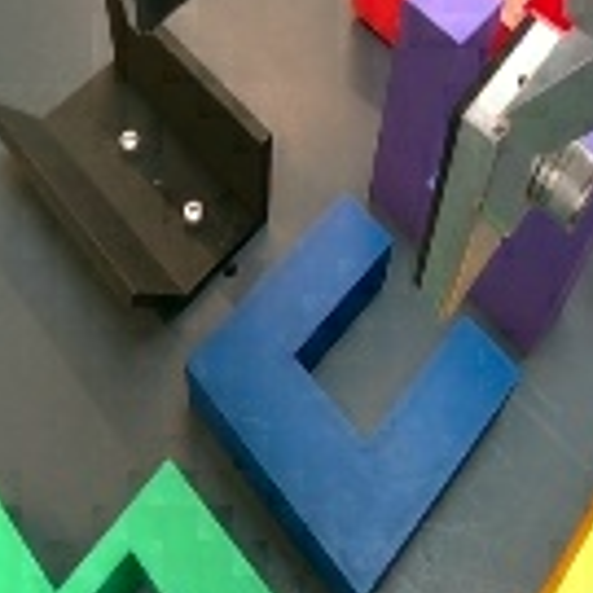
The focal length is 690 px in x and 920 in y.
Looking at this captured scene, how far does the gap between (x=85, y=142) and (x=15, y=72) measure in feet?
0.222

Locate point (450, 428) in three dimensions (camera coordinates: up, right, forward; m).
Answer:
(-0.039, 0.061, 0.279)

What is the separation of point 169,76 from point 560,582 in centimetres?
24.3

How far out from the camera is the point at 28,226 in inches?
13.48

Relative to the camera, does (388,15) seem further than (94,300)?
Yes

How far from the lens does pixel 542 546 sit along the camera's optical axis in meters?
0.293

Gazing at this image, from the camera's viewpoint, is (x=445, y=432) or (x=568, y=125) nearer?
(x=568, y=125)

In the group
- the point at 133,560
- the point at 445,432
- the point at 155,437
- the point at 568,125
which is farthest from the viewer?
the point at 155,437

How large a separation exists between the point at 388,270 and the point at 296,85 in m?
0.104

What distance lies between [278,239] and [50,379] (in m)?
0.122

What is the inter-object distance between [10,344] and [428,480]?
0.194m

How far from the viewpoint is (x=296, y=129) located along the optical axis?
14.87 inches

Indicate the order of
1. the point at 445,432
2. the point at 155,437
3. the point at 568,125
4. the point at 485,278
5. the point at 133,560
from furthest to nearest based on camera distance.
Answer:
1. the point at 485,278
2. the point at 155,437
3. the point at 445,432
4. the point at 133,560
5. the point at 568,125

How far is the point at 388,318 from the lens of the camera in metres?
0.333

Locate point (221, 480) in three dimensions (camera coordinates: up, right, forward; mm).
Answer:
(-59, -32, 296)

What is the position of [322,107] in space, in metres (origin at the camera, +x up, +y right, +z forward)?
(0.080, 0.015, 0.385)

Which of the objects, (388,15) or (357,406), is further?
(388,15)

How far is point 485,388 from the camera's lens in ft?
0.941

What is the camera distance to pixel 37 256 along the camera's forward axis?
335mm

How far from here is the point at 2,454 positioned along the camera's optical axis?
0.965 feet

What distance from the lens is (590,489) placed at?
30.5 cm

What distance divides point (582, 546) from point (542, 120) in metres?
0.189

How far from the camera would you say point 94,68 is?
38.9 cm
